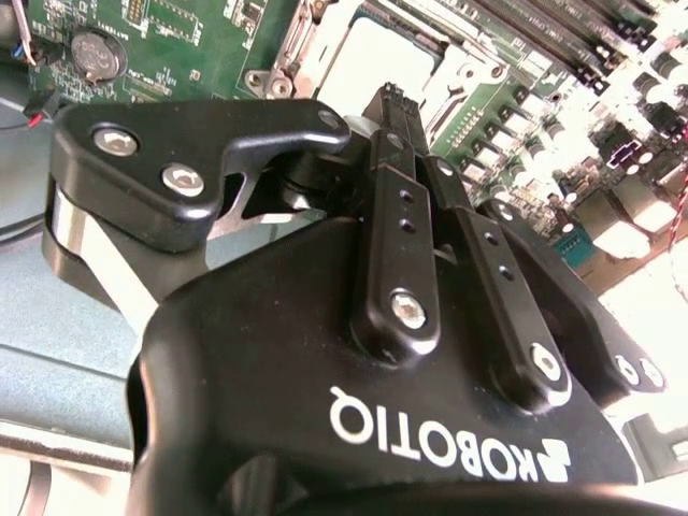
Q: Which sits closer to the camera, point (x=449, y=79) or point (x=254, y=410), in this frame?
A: Point (x=254, y=410)
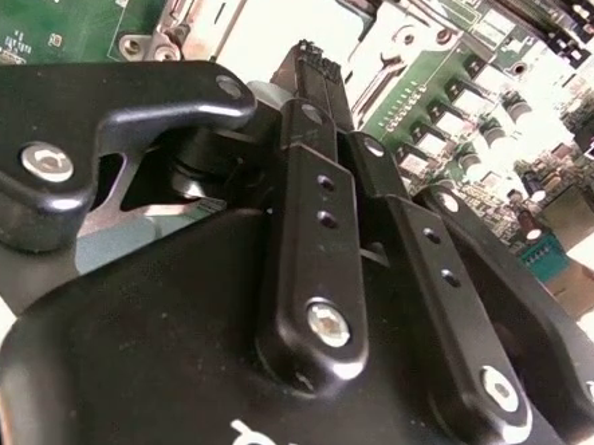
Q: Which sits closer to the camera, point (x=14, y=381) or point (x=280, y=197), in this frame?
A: Point (x=14, y=381)
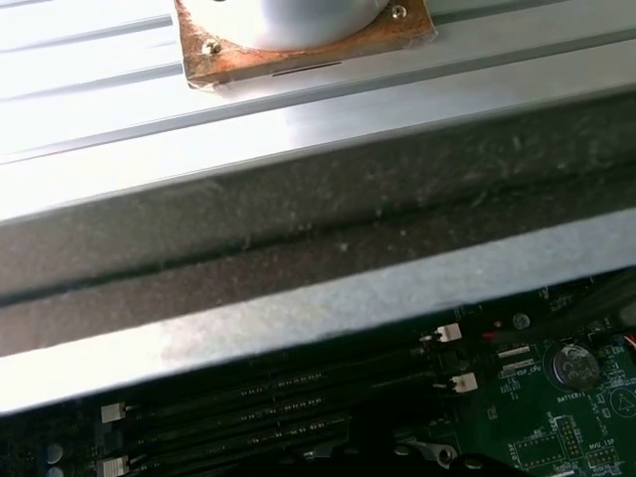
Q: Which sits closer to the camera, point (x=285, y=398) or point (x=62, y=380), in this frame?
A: Point (x=62, y=380)
